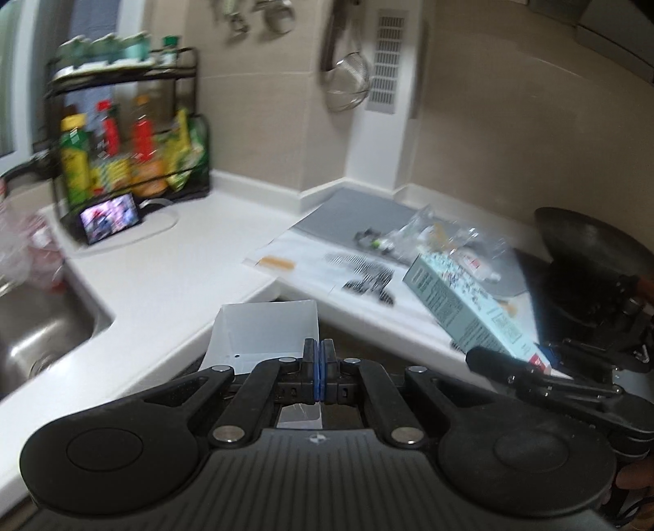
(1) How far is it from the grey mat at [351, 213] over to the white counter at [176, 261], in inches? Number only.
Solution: 16.3
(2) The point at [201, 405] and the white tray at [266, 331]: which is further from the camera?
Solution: white tray at [266, 331]
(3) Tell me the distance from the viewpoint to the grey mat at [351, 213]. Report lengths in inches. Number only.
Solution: 28.1
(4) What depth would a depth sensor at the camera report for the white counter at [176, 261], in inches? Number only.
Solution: 19.6
